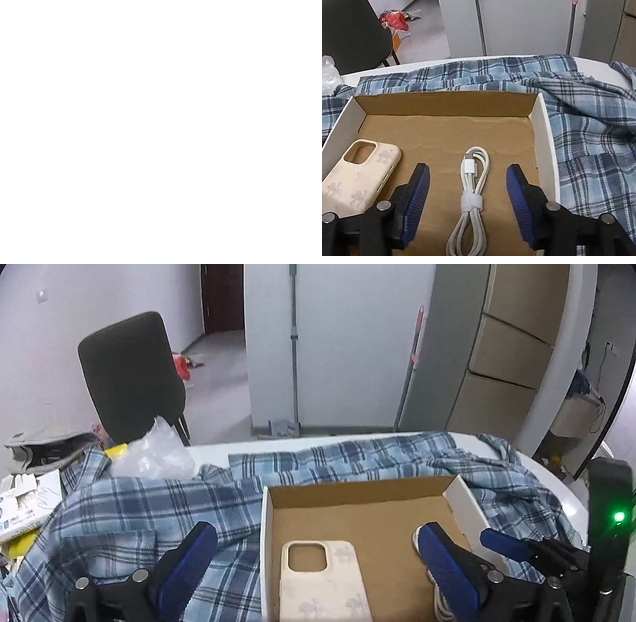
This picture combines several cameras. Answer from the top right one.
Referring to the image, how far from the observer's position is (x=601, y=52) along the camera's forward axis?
0.842 m

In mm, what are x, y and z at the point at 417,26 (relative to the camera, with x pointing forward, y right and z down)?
(2234, -793, -1336)

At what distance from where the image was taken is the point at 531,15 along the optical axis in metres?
1.046

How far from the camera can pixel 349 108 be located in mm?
216

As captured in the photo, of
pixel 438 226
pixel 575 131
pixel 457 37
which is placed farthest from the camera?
pixel 457 37

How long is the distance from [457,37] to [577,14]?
2.736 feet

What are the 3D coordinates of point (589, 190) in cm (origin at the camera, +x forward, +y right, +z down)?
(16.5, 11.0, 6.3)

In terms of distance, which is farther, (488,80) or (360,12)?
(360,12)

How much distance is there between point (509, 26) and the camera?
113.5 centimetres

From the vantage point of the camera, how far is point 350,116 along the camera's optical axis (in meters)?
0.219

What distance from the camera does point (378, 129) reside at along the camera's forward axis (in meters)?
0.235

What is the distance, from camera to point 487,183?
187mm

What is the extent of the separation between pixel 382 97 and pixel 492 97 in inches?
5.29

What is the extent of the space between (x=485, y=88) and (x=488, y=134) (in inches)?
2.45

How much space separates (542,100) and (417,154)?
0.146 m

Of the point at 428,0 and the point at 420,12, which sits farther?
the point at 428,0

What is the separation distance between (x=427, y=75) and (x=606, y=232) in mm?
306

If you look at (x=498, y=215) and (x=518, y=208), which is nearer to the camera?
(x=518, y=208)

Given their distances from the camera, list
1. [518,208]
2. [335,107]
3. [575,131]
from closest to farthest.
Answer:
[518,208] < [575,131] < [335,107]

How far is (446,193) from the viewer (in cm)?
18.2

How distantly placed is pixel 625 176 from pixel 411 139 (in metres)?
0.253

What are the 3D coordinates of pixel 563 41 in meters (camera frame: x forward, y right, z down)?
(1.152, 0.585, -0.572)

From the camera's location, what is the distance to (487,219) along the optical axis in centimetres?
16.5
